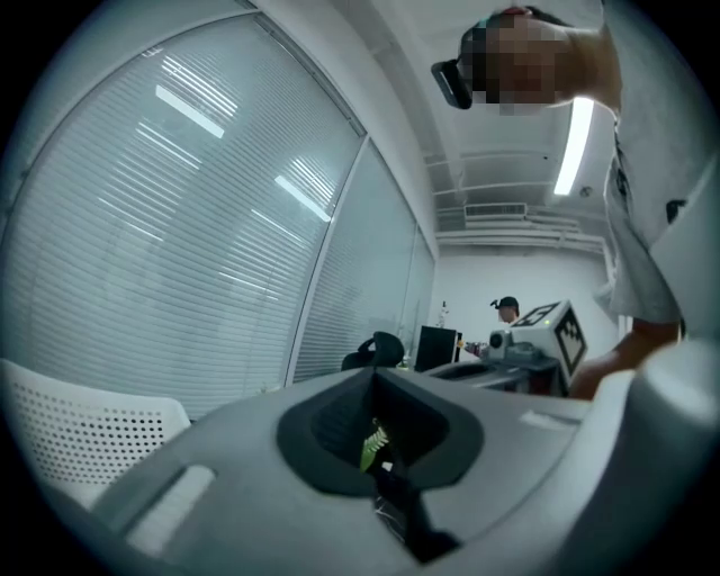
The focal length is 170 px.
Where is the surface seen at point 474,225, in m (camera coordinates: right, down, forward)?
(1.684, -0.936, 2.264)

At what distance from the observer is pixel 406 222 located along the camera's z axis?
1659 mm

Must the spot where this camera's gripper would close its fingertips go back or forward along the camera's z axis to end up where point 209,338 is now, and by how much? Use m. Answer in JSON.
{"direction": "forward", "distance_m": 0.319}

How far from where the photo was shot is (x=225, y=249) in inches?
18.32

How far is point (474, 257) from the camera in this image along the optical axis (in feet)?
8.599

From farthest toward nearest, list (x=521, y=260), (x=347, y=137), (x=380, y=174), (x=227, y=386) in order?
(x=521, y=260) → (x=380, y=174) → (x=347, y=137) → (x=227, y=386)

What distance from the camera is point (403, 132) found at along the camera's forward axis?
1.510 m

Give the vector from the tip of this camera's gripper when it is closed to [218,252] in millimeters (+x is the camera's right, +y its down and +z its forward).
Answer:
(-483, -164, 338)

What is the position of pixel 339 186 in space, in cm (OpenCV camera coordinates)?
(-14.3, -56.5, 86.9)

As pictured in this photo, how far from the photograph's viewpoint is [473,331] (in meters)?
2.267

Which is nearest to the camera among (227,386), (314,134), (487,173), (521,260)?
(227,386)

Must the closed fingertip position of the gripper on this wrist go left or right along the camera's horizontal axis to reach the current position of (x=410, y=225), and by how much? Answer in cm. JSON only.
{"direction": "right", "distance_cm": 48.3}

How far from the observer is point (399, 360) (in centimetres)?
92.7

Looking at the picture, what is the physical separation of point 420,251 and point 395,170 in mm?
1012

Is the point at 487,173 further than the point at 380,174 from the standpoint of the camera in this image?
Yes

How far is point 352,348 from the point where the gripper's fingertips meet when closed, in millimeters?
1006

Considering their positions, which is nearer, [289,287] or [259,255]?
[259,255]

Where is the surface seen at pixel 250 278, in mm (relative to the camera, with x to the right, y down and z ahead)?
(-414, -28, 547)

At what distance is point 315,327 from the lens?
2.640 feet

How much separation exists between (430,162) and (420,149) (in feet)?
0.893

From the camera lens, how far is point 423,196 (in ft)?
6.730

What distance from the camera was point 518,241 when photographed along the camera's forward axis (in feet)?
6.634

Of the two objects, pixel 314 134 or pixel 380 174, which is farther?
pixel 380 174

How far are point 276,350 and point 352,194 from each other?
0.948 metres

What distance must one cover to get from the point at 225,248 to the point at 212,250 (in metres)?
0.046

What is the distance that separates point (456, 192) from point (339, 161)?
2.299 m

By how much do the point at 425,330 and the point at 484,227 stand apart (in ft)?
6.166
